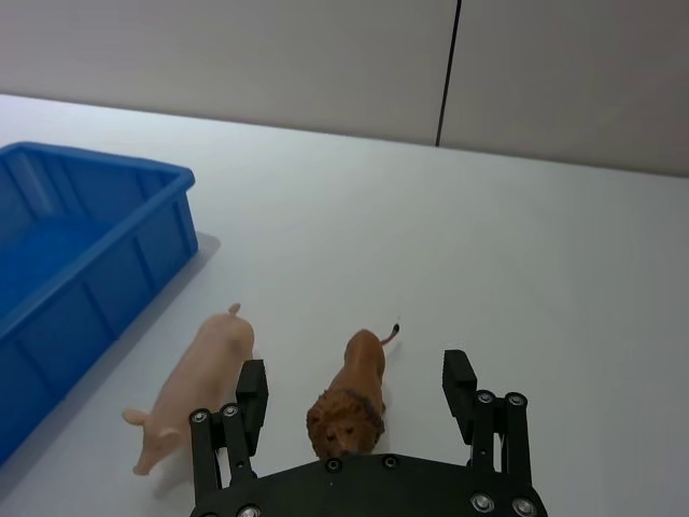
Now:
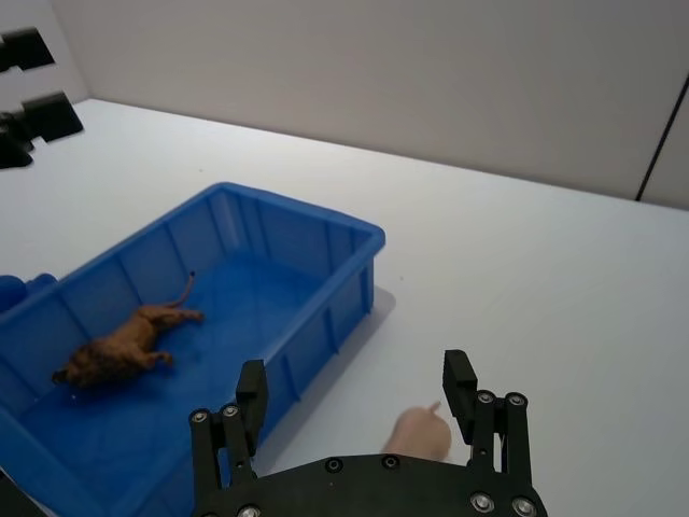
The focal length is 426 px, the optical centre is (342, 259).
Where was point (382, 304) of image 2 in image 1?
[207, 247]
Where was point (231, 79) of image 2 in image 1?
[36, 47]
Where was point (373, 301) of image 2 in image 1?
[196, 244]
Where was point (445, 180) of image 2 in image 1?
[271, 139]
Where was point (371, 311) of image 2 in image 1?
[196, 254]
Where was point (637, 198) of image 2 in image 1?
[437, 144]
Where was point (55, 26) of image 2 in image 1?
out of view
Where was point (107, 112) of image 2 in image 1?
out of view
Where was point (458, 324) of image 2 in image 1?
[277, 254]
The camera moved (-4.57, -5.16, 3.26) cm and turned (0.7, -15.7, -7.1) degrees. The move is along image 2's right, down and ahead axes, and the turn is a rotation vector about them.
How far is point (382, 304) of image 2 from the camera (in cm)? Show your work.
Match in image 1: (207, 247)
Lens distortion: small
Without the rotation = (207, 247) rotated by (-0.7, 15.7, 7.1) degrees = (330, 244)
Shift in y = 244 - 304 = -60 px
Pixels from centre = 244 - 259 = -15 px
Depth = (focal length * move down - pixels from centre * move ahead) / shift = (426 * (-5.16) - (-15) * 3.26) / (-60) = (-2198.16 - (-48.9)) / (-60) = -2149.26 / (-60) = 35.8 cm
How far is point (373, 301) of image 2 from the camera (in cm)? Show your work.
Match in image 1: (196, 244)
Lens distortion: small
Without the rotation = (196, 244) rotated by (-0.7, 15.7, 7.1) degrees = (320, 240)
Shift in y = 240 - 301 = -61 px
Pixels from centre = 240 - 259 = -19 px
Depth = (focal length * move down - pixels from centre * move ahead) / shift = (426 * (-5.16) - (-19) * 3.26) / (-61) = (-2198.16 - (-61.94)) / (-61) = -2136.22 / (-61) = 35.0 cm
